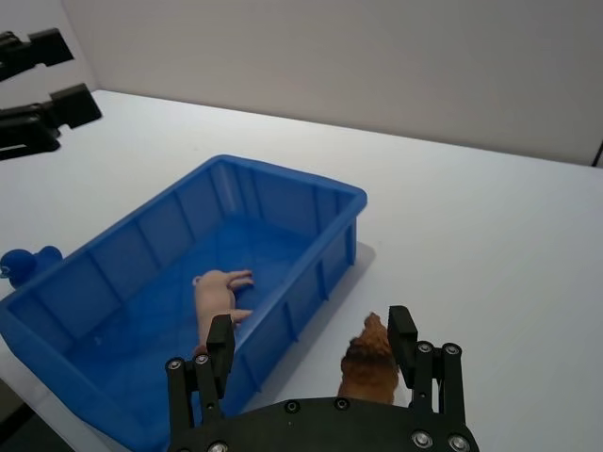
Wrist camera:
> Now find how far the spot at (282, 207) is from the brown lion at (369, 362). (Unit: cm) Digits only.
20.2
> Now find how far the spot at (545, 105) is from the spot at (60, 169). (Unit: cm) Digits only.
67.3
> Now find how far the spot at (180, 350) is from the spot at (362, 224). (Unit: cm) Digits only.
21.2
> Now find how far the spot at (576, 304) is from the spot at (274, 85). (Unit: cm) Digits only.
49.3
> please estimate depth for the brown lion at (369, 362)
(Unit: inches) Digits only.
8.0
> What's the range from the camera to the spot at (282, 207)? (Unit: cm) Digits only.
37.3
